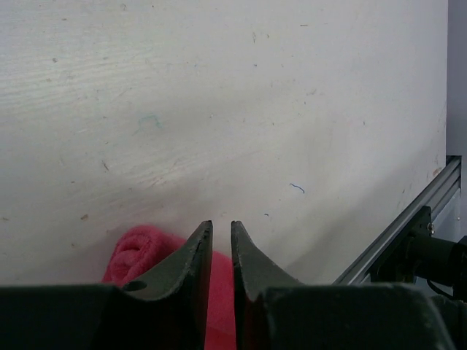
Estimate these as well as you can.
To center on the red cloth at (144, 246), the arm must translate left.
